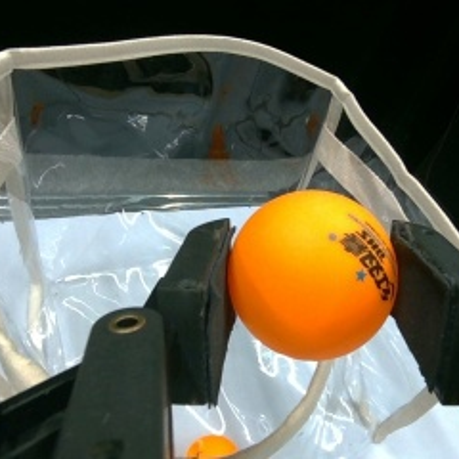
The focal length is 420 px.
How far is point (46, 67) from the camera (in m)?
0.217
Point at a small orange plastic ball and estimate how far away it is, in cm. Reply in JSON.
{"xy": [312, 276], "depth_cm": 8.4}
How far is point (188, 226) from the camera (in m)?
0.433
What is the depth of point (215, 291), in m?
0.081
